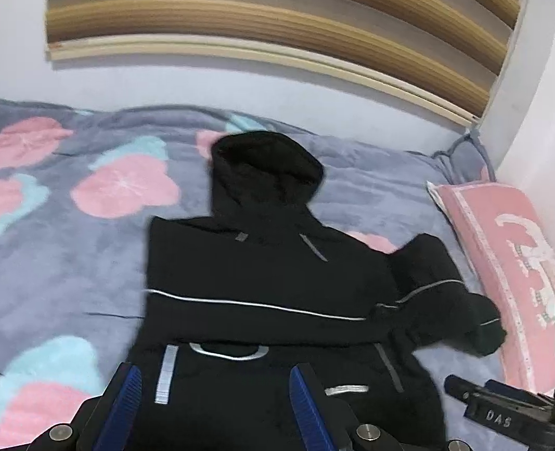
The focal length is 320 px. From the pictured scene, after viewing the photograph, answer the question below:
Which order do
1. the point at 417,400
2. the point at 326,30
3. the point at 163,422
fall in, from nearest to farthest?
the point at 163,422 < the point at 417,400 < the point at 326,30

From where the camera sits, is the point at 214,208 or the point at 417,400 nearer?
the point at 417,400

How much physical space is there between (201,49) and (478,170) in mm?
922

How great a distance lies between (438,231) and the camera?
838 mm

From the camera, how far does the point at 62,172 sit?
644 mm

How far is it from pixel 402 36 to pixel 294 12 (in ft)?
1.053

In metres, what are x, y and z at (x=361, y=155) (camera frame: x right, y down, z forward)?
(0.258, -0.216, 0.947)

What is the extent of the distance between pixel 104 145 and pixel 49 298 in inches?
18.49

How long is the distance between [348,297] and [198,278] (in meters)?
0.269

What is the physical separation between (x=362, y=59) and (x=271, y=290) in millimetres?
716

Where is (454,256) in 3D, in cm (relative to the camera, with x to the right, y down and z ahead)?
(48.5, 6.0, 78.1)

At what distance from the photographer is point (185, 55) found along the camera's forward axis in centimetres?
78.9

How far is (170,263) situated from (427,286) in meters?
0.462

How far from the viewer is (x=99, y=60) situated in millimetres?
735

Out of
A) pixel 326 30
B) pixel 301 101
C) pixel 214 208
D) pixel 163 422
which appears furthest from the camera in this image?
pixel 301 101

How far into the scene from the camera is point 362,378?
44.5 centimetres

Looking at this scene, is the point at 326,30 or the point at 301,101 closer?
the point at 326,30

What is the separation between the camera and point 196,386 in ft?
1.242

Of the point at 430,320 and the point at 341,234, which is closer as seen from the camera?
the point at 430,320

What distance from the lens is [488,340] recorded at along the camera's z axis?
0.560 m

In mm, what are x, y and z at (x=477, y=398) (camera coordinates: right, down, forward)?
(150, 110, 173)

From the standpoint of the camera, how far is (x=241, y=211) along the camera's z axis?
633mm

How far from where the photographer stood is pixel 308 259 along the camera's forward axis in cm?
60.8
